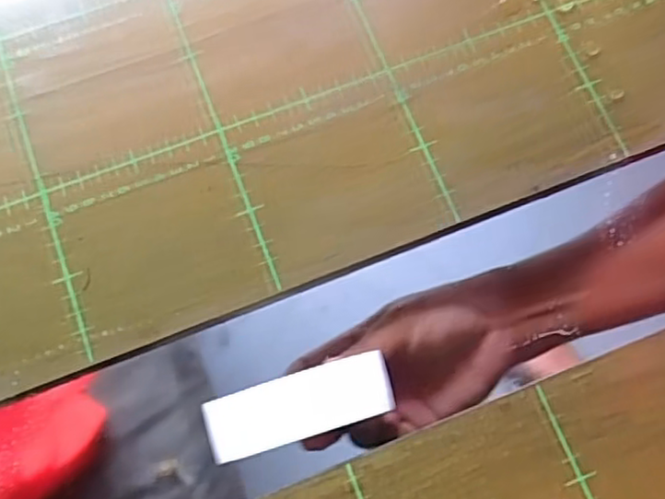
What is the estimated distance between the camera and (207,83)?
1.245ft

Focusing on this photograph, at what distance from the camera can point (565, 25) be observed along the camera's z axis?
1.269 feet

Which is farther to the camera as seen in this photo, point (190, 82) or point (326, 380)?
point (190, 82)

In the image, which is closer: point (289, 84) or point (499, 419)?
point (499, 419)

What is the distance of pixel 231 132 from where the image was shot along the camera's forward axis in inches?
14.62

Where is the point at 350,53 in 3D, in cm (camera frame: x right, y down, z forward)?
(1.0, -11.3, 38.2)

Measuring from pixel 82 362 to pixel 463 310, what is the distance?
0.676 feet

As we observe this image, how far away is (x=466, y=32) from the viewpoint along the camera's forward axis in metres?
0.385

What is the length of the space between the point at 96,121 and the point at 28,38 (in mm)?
67

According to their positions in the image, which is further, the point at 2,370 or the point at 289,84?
the point at 289,84

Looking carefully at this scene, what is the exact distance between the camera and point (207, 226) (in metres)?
0.357

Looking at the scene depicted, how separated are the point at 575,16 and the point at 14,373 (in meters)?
0.365

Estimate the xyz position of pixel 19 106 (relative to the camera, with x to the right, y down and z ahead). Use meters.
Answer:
(-0.176, -0.081, 0.374)

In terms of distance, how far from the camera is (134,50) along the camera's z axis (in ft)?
1.260

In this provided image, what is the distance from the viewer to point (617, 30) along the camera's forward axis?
1.270ft

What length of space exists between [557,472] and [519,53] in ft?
0.752

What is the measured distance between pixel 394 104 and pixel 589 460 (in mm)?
212

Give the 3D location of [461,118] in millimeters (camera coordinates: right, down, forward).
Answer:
(73, -74, 373)

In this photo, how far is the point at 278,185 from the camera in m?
0.362

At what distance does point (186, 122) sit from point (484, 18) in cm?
18.4

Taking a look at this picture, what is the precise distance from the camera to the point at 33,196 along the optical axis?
36.1cm
